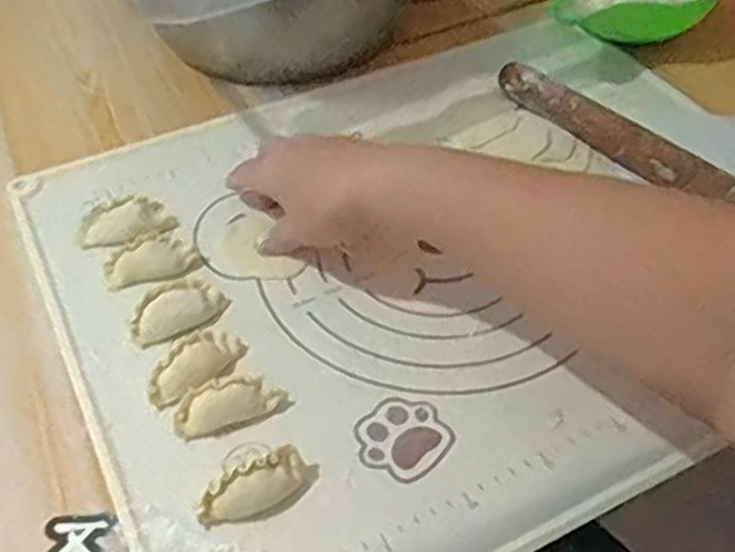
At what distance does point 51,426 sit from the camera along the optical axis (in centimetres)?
44.2

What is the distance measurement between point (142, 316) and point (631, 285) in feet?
0.913

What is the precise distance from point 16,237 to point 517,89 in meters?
0.382

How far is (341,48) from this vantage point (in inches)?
25.90

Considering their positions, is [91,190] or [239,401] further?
[91,190]

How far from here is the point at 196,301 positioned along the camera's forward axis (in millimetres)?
487

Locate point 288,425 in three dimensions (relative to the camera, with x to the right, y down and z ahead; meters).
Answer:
(-0.043, 0.080, 0.436)

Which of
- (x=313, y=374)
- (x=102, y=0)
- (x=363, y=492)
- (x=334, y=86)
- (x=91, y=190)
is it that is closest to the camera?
(x=363, y=492)

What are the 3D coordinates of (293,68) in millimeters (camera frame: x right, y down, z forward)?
(-61, -171, 667)

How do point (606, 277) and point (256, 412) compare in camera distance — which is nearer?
point (606, 277)

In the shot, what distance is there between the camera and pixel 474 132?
0.621 metres

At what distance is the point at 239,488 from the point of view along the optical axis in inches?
15.73

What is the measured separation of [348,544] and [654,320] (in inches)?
7.03

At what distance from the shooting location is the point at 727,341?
0.322m

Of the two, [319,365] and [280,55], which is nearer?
[319,365]

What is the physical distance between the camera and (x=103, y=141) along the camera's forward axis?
62.3 cm

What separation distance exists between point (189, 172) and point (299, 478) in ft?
0.913

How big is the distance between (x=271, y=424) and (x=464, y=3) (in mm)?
458

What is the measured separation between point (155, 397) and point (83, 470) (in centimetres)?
5.2

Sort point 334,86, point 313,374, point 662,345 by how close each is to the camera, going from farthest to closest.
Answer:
point 334,86 → point 313,374 → point 662,345

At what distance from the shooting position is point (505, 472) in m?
0.421

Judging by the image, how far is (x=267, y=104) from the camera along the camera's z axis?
0.641 meters

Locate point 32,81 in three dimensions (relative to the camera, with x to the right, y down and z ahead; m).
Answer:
(-0.279, -0.162, 0.677)
